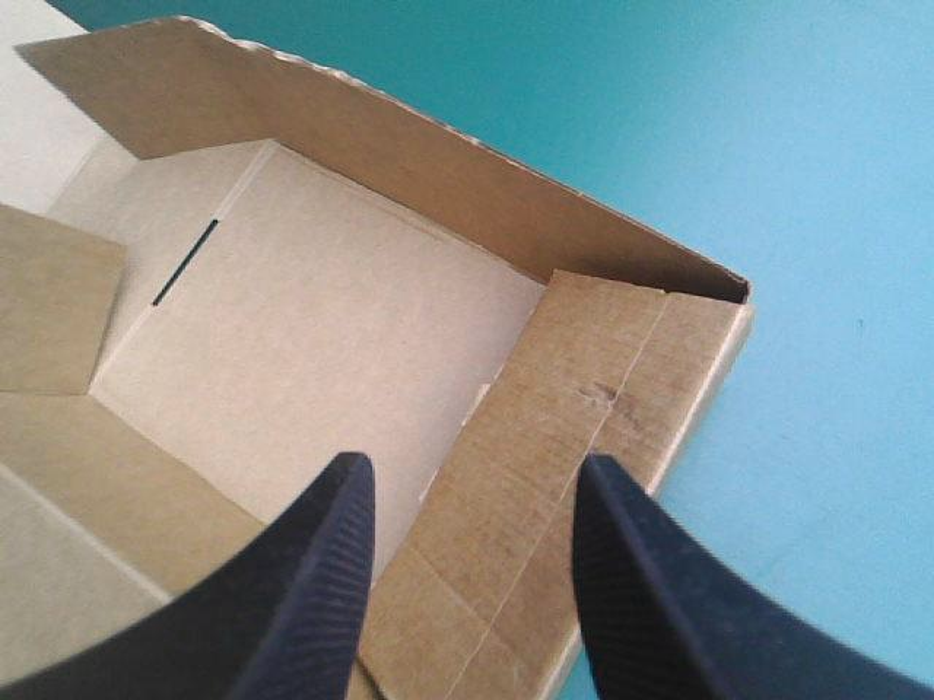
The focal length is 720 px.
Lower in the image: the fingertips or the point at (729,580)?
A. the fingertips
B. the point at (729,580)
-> B.
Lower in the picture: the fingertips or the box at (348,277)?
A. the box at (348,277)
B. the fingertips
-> B.
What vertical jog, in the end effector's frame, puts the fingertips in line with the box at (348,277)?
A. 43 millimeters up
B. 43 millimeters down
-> B.
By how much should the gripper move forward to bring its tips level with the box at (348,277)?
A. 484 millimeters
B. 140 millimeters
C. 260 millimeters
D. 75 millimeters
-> C.
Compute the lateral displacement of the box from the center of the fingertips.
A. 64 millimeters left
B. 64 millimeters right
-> A.
